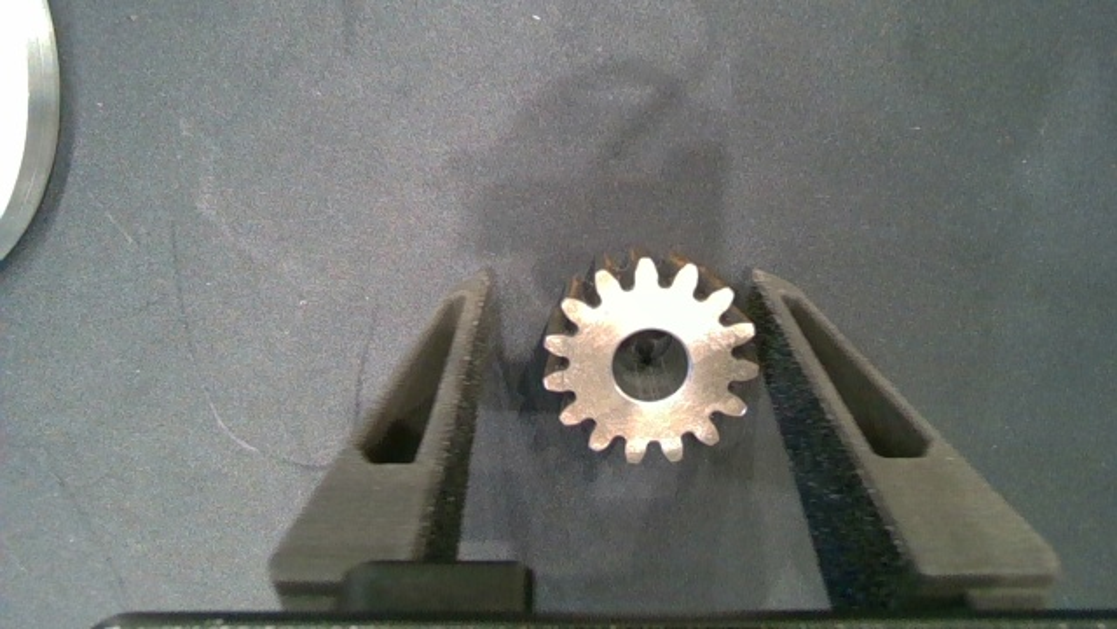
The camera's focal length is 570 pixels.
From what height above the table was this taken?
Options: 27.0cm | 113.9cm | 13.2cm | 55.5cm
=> 13.2cm
